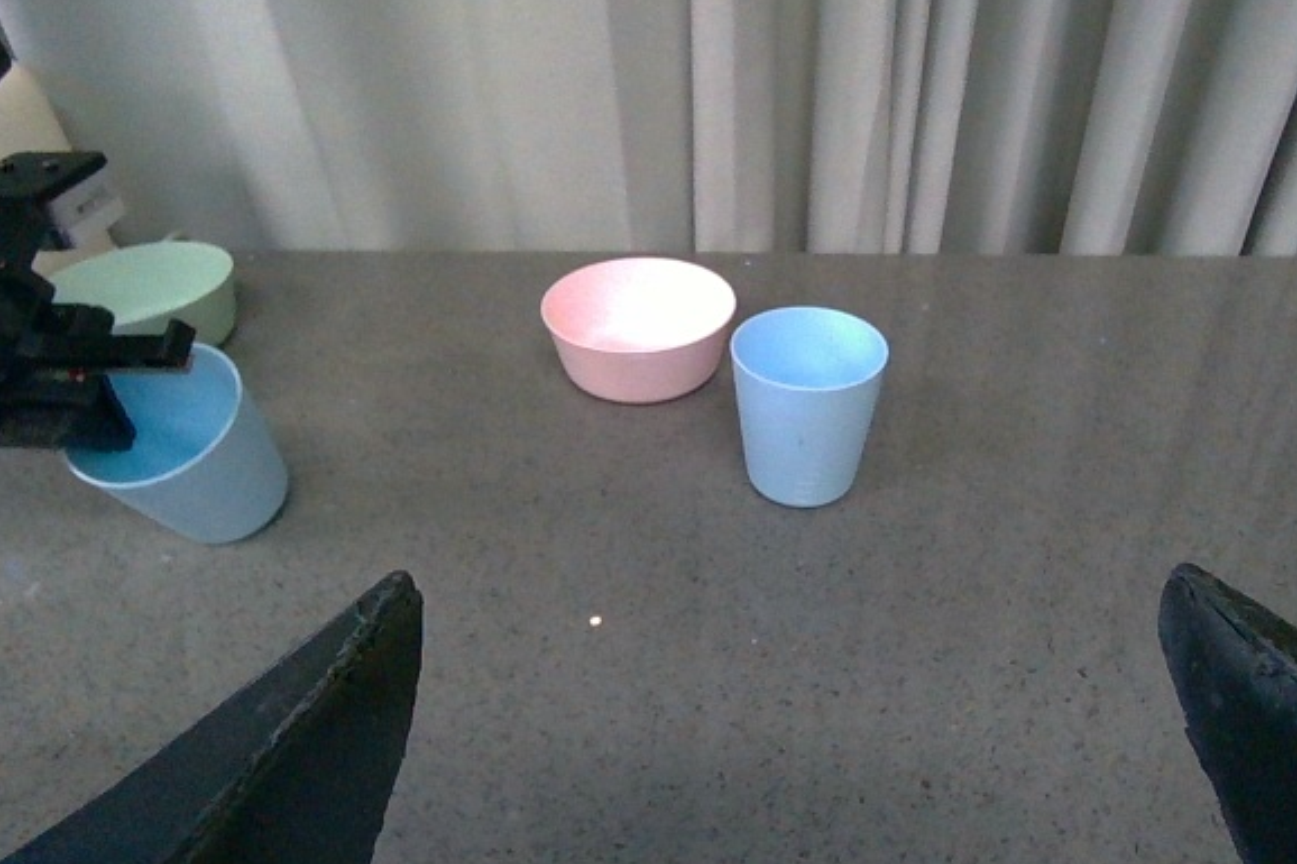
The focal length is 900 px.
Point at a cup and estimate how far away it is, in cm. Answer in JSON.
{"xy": [811, 364], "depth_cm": 48.7}
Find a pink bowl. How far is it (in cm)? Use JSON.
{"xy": [636, 324], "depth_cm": 61.9}
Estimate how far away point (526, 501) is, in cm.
47.5
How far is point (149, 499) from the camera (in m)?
0.40
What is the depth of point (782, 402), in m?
0.43
